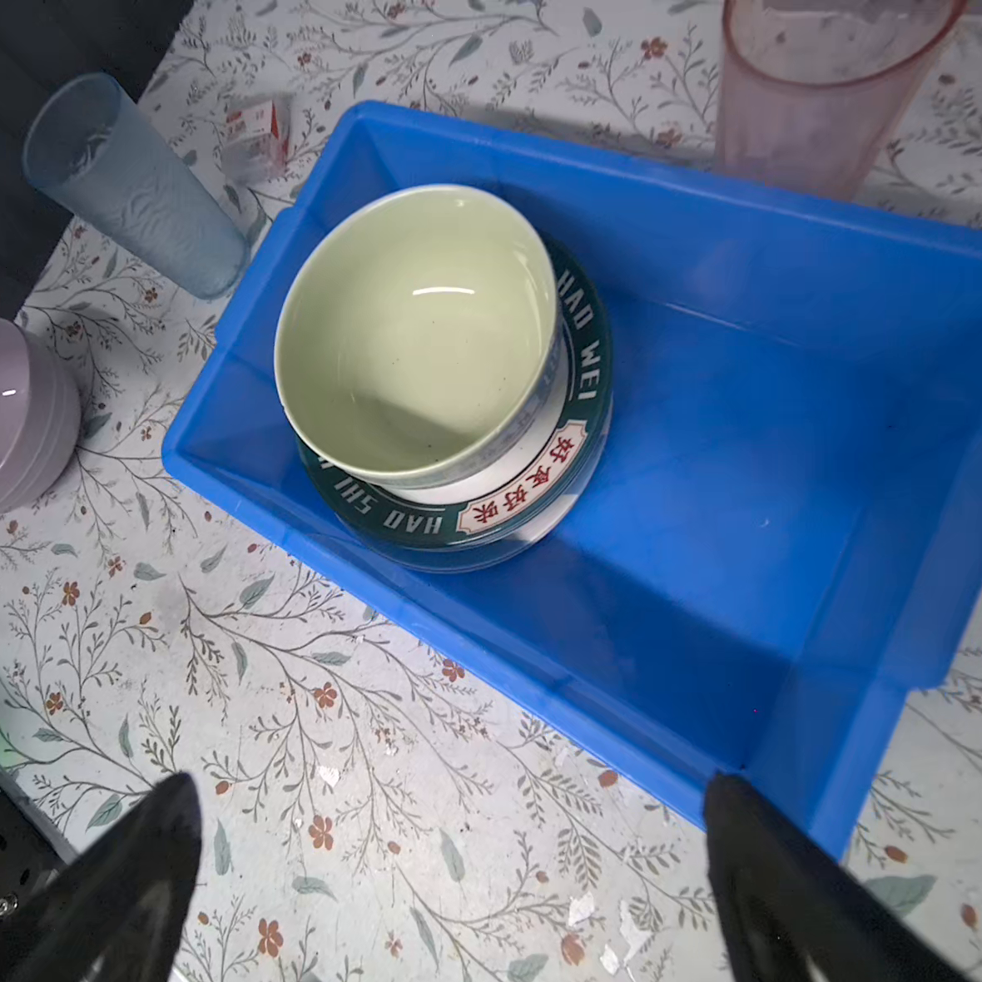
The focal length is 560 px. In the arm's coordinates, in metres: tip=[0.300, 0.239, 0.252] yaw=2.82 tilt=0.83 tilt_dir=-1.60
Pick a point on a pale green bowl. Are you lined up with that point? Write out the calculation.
Pale green bowl: pixel (421, 338)
Spot straight below the gripper: (558, 732)
Offset right in the image ≈ -0.079 m
Offset up in the image ≈ 0.211 m
Image right, in the arm's axes = (cos(yaw), sin(yaw)) = (cos(2.82), sin(2.82)) = (-0.949, 0.316)
Image up, in the arm's axes = (-sin(yaw), cos(yaw)) = (-0.316, -0.949)
Move = offset right × image right + offset up × image up = -0.079 × (-0.949, 0.316) + 0.211 × (-0.316, -0.949) = (0.008, -0.225) m
Target = tip + move = (0.300, 0.239) + (0.008, -0.225) = (0.308, 0.014) m
Length of the move = √(0.008² + (-0.225)²) = 0.225 m
Lined up (within 0.02 m)? 0.225 ≥ 0.02, so no
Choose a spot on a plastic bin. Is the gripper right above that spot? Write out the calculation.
Plastic bin: pixel (637, 658)
Spot straight below the gripper: (558, 732)
Offset right in the image ≈ 0.033 m
Offset up in the image ≈ 0.029 m
Image right, in the arm's axes = (cos(yaw), sin(yaw)) = (cos(2.82), sin(2.82)) = (-0.949, 0.316)
Image up, in the arm's axes = (-sin(yaw), cos(yaw)) = (-0.316, -0.949)
Move = offset right × image right + offset up × image up = 0.033 × (-0.949, 0.316) + 0.029 × (-0.316, -0.949) = (-0.040, -0.017) m
Target = tip + move = (0.300, 0.239) + (-0.040, -0.017) = (0.260, 0.222) m
Length of the move = √((-0.040)² + (-0.017)²) = 0.043 m
Lined up (within 0.02 m)? 0.043 ≥ 0.02, so no
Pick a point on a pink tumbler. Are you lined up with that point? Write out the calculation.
Pink tumbler: pixel (819, 94)
Spot straight below the gripper: (558, 732)
Offset right in the image ≈ 0.119 m
Offset up in the image ≈ 0.216 m
Image right, in the arm's axes = (cos(yaw), sin(yaw)) = (cos(2.82), sin(2.82)) = (-0.949, 0.316)
Image up, in the arm's axes = (-sin(yaw), cos(yaw)) = (-0.316, -0.949)
Move = offset right × image right + offset up × image up = 0.119 × (-0.949, 0.316) + 0.216 × (-0.316, -0.949) = (-0.181, -0.167) m
Target = tip + move = (0.300, 0.239) + (-0.181, -0.167) = (0.119, 0.072) m
Length of the move = √((-0.181)² + (-0.167)²) = 0.246 m
Lined up (within 0.02 m)? 0.246 ≥ 0.02, so no
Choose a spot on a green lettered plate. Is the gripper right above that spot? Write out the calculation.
Green lettered plate: pixel (586, 346)
Spot straight below the gripper: (558, 732)
Offset right in the image ≈ 0.021 m
Offset up in the image ≈ 0.186 m
Image right, in the arm's axes = (cos(yaw), sin(yaw)) = (cos(2.82), sin(2.82)) = (-0.949, 0.316)
Image up, in the arm's axes = (-sin(yaw), cos(yaw)) = (-0.316, -0.949)
Move = offset right × image right + offset up × image up = 0.021 × (-0.949, 0.316) + 0.186 × (-0.316, -0.949) = (-0.079, -0.170) m
Target = tip + move = (0.300, 0.239) + (-0.079, -0.170) = (0.221, 0.069) m
Length of the move = √((-0.079)² + (-0.170)²) = 0.187 m
Lined up (within 0.02 m)? 0.187 ≥ 0.02, so no
